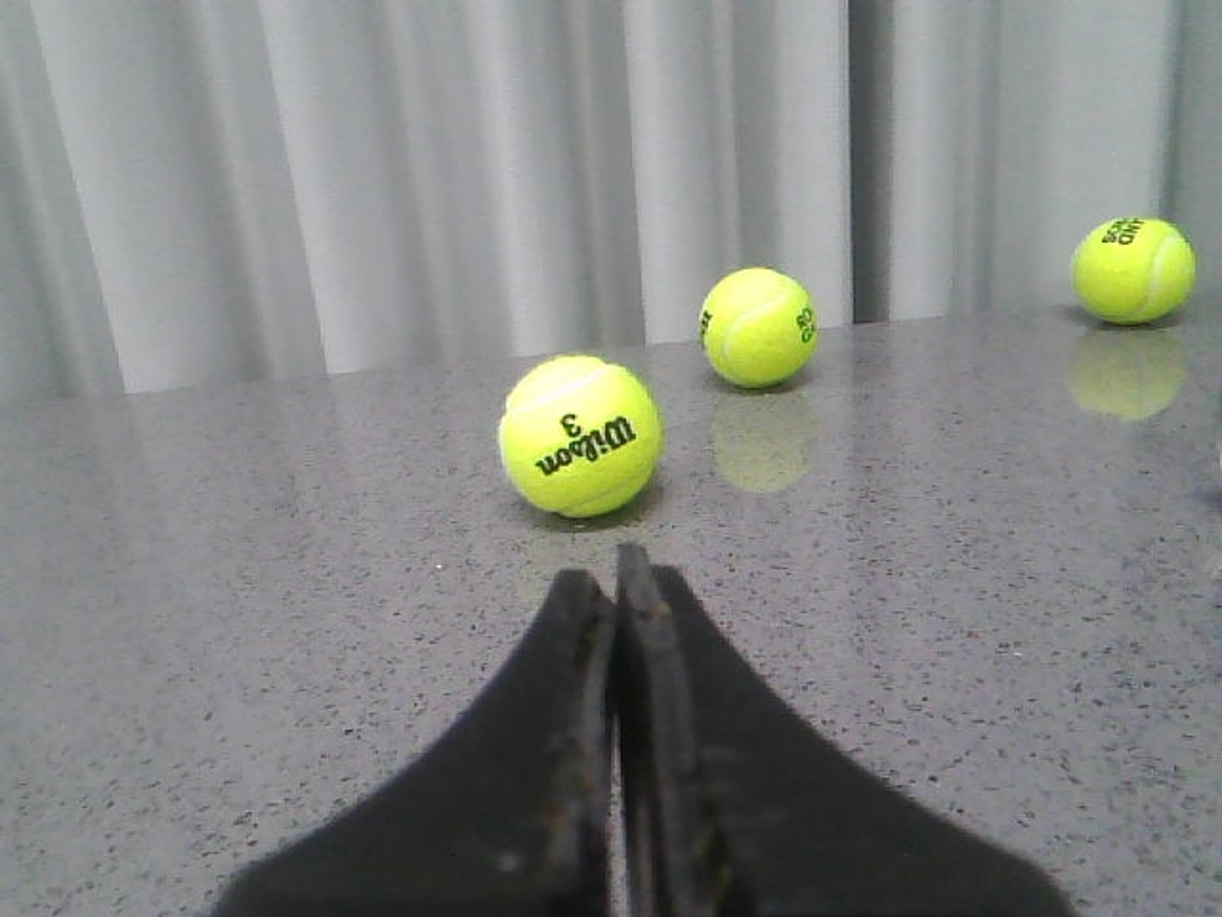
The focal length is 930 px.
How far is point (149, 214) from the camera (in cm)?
63.2
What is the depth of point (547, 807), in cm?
6.7
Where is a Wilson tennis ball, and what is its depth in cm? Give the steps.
Location: (1135, 266)
Opposite edges: (1133, 218), (1133, 323)
Span in pixels = 323 − 218 = 105 px
Actual span ≈ 6.4 cm
Distance from the camera = focal length × actual span / span in pixels = 930 × 6.4 / 105 = 56.7 cm
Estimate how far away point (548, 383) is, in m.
0.378
